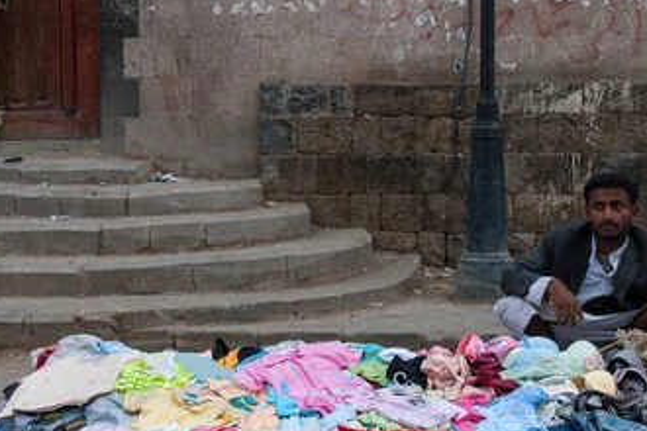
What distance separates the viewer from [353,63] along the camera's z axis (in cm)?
1019

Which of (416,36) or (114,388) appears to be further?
(416,36)

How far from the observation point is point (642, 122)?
1000cm

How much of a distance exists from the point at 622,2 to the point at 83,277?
5.06 m

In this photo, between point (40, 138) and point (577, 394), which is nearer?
point (577, 394)

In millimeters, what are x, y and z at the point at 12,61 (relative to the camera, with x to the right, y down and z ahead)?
(-2906, -1439, 11206)

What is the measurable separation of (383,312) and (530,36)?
304cm

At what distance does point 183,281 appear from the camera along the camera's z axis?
8425 mm

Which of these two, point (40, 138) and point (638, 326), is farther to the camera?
point (40, 138)

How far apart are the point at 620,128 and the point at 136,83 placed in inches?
161

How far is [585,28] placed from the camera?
10.1 m

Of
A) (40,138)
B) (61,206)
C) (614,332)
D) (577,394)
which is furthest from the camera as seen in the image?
(40,138)

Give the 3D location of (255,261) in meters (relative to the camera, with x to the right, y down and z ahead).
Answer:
(-0.48, 0.33, 8.58)

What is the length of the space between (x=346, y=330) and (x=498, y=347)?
224 cm

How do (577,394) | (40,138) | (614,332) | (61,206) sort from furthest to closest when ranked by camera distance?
(40,138), (61,206), (614,332), (577,394)

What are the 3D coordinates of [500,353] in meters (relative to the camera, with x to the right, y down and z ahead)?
(0.85, 0.66, 5.72)

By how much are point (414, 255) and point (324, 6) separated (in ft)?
7.35

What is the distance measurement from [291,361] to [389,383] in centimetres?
48

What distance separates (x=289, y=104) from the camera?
33.0 ft

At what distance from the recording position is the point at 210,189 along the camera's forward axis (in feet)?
31.2

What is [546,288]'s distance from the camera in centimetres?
605

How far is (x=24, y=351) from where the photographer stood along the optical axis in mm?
7724

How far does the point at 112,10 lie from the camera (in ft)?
33.1
